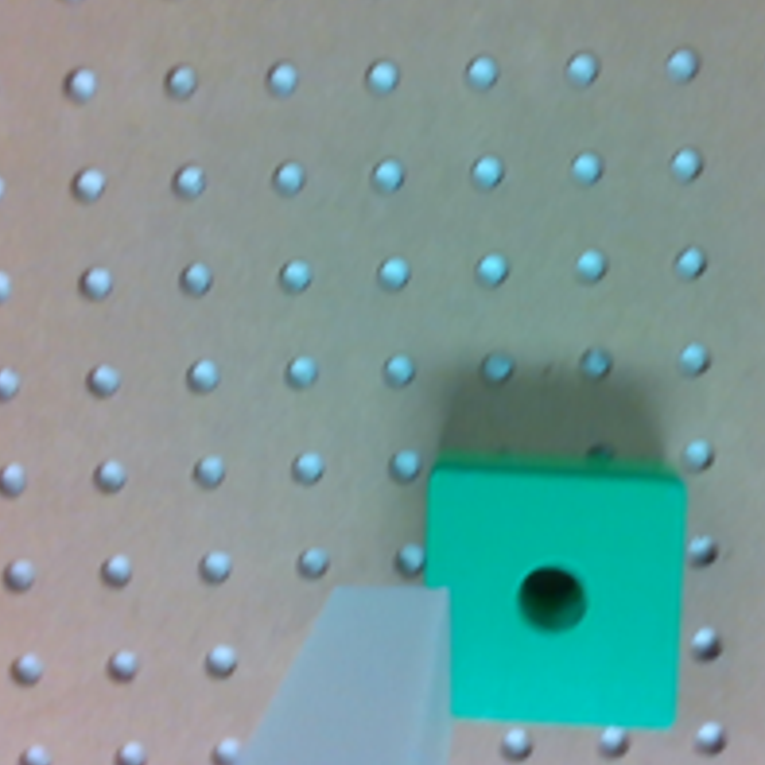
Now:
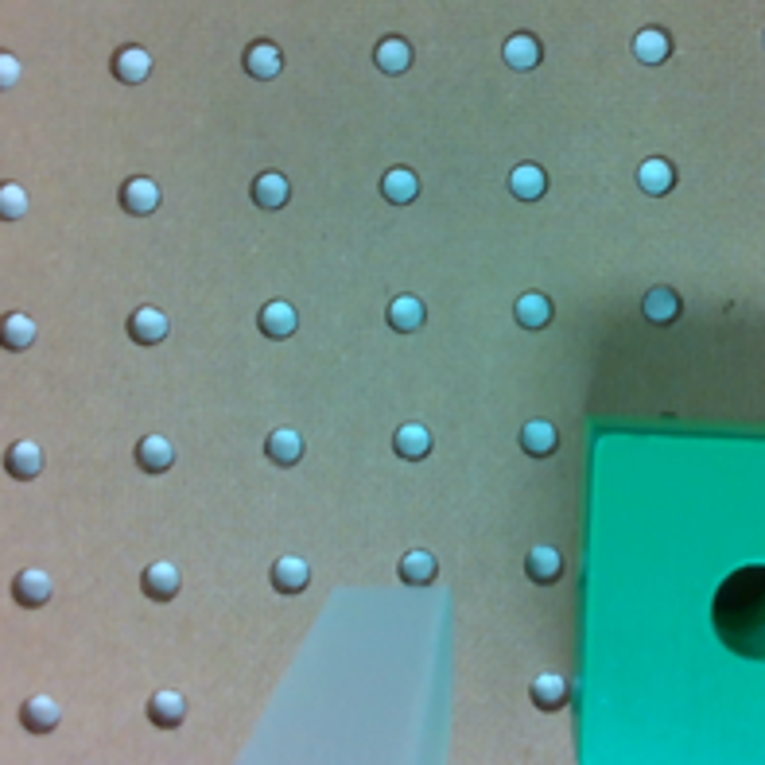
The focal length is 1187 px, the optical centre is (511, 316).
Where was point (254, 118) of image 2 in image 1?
[183, 225]
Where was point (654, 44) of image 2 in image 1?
[488, 172]
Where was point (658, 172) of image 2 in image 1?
[493, 268]
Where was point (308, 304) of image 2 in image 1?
[226, 366]
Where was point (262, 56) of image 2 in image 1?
[187, 179]
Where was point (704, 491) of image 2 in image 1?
[509, 517]
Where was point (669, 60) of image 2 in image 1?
[500, 183]
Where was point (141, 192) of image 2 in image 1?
[97, 280]
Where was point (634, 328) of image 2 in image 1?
[477, 384]
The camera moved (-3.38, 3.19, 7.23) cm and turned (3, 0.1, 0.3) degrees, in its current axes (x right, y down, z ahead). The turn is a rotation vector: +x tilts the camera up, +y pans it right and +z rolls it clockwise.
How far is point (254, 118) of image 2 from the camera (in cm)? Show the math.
Same point in image 1: (183, 225)
Lens distortion: small
With the camera's turn undone = (183, 225) rotated by (-3, -0.1, -0.3) degrees = (181, 289)
Shift in y = 289 - 118 = 171 px
Pixels from centre = 289 - 316 = -27 px
Depth = (focal length · move down - pixels from centre · move ahead) / shift = (1187 · 3.19 - (-27) · 7.23) / 171 = (3786.53 - (-195.21)) / 171 = 3981.74 / 171 = 23.3 cm
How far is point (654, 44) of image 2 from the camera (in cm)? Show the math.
Same point in image 1: (488, 172)
Lens distortion: small
With the camera's turn undone = (488, 172) rotated by (-3, -0.1, -0.3) degrees = (485, 235)
Shift in y = 235 - 44 = 191 px
Pixels from centre = 235 - 316 = -81 px
Depth = (focal length · move down - pixels from centre · move ahead) / shift = (1187 · 3.19 - (-81) · 7.23) / 191 = (3786.53 - (-585.63)) / 191 = 4372.16 / 191 = 22.9 cm
